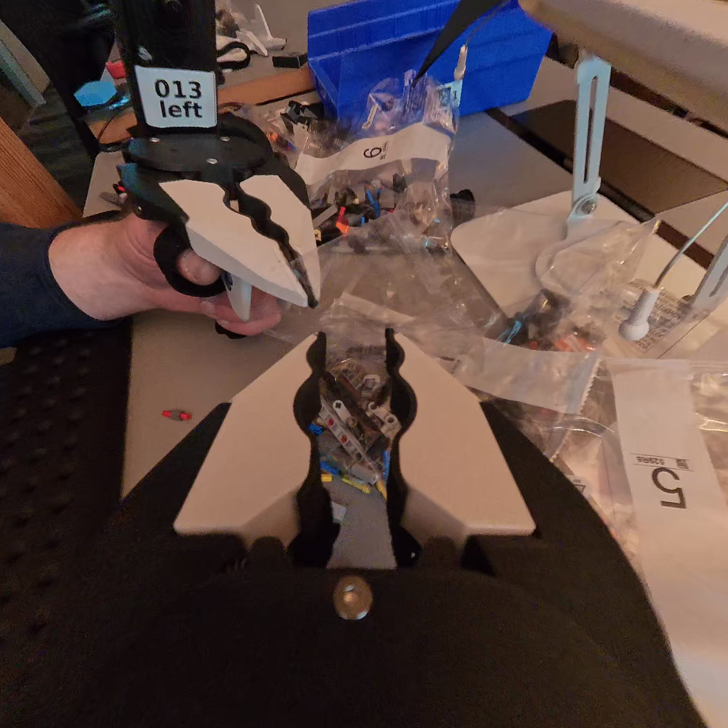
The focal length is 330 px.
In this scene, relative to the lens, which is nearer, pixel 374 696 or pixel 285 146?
pixel 374 696

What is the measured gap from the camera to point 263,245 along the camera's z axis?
0.447 feet

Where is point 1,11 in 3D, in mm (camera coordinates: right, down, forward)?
(-868, -842, 779)

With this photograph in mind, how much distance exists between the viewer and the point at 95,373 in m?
0.273

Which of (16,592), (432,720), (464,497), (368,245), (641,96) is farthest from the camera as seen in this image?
(641,96)

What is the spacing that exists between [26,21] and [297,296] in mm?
1359

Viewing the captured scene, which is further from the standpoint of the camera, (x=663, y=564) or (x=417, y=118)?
(x=417, y=118)

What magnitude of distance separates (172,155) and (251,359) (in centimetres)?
15.5

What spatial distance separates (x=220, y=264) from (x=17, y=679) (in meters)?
0.237

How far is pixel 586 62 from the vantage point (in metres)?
0.225

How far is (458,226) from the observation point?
1.144 feet

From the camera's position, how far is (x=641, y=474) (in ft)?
0.595

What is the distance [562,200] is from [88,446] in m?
0.485

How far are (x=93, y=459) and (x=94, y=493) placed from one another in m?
0.025

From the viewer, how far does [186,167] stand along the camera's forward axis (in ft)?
0.562

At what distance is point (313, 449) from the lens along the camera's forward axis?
0.257 feet

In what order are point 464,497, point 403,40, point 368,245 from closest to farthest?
point 464,497 < point 368,245 < point 403,40

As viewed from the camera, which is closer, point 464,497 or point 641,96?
point 464,497

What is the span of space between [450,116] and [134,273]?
35.0cm

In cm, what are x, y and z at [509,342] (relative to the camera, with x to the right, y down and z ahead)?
(10.5, -1.5, 24.5)

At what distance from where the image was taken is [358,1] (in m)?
0.503

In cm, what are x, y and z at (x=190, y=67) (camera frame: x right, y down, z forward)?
(-9.3, -15.7, 17.5)

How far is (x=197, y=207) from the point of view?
0.149 m
